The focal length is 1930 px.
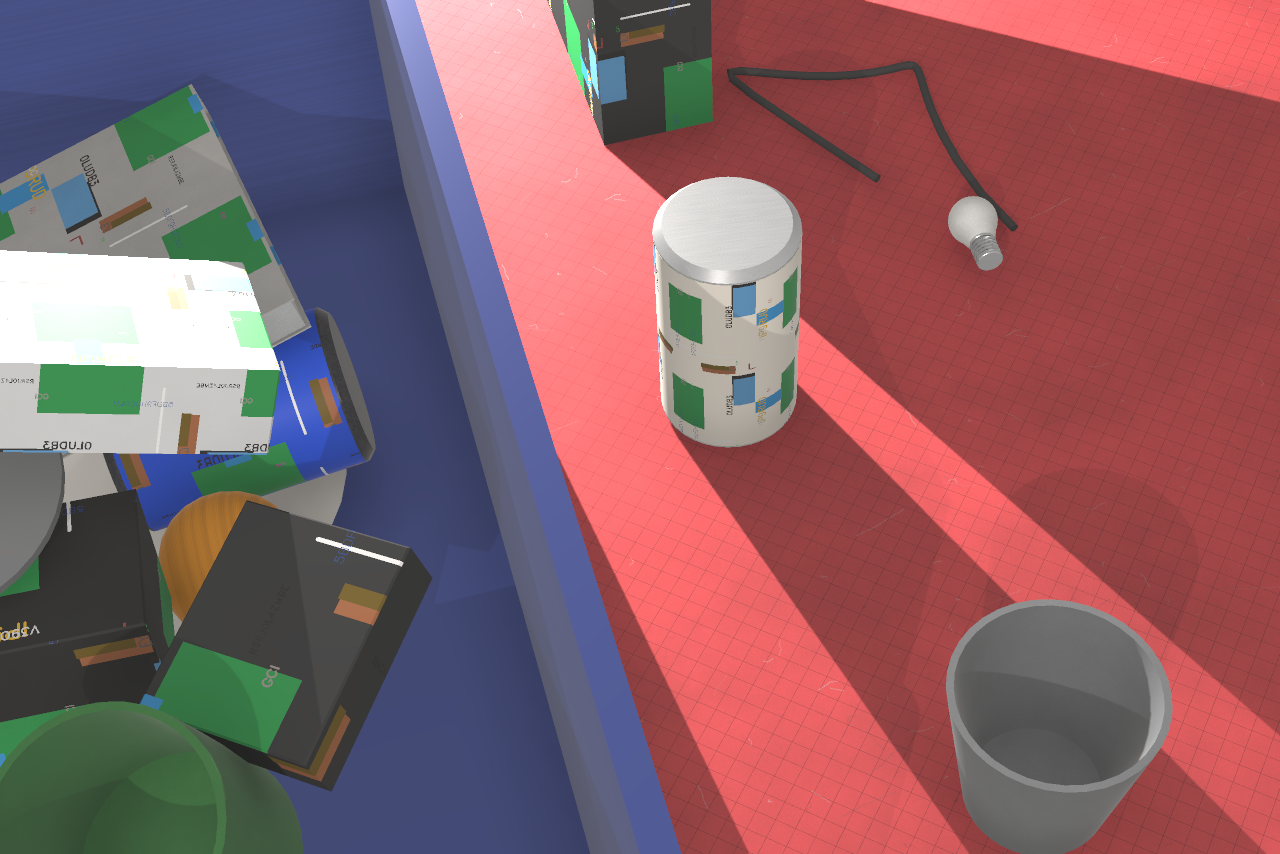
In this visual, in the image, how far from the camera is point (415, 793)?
0.811 meters

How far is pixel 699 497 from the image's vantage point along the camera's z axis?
0.906 metres

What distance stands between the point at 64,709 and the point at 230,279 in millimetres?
180

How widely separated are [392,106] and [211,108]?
9.2 cm

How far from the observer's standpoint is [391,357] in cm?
96.4

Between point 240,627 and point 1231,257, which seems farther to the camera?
point 1231,257

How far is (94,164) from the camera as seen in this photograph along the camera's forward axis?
3.002 feet

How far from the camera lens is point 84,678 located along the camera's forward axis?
2.367ft

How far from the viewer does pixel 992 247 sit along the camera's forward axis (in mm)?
974

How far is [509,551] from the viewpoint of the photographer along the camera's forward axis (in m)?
0.858

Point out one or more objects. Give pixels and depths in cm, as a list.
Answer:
- box (290, 641): 68.2 cm

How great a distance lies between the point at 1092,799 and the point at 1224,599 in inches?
6.79

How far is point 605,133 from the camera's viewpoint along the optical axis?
1.052 m

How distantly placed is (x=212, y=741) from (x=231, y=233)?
27.8 centimetres

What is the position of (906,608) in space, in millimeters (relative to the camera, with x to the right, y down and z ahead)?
(119, 81, 862)

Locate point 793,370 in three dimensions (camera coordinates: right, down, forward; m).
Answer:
(0.072, -0.027, 0.905)

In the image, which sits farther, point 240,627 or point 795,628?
point 795,628

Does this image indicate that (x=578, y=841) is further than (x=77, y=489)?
No
